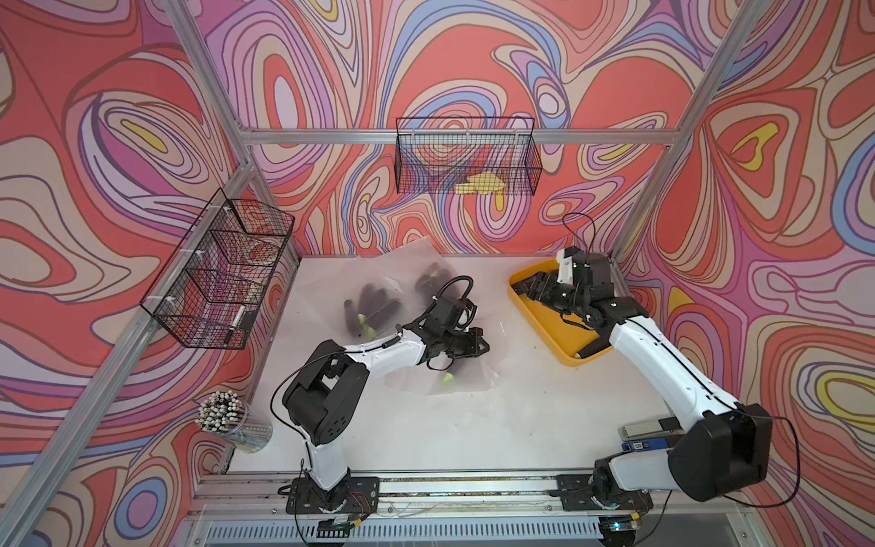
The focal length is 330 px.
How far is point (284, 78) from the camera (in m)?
0.822
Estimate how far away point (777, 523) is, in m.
0.675
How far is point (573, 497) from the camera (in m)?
0.739
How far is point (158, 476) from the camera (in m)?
0.659
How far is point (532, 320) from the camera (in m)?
0.969
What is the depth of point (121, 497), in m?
0.581
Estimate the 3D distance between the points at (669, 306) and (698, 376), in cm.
60.6
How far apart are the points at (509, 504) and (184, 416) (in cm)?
74.0
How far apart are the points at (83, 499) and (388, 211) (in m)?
0.922
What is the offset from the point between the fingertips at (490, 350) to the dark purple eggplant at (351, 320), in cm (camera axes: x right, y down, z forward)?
-40.4, -6.3, 14.7
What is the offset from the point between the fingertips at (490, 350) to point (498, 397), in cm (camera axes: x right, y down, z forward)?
2.4, 13.1, 2.2
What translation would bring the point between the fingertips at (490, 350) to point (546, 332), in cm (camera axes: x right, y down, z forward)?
16.7, -3.9, 6.5
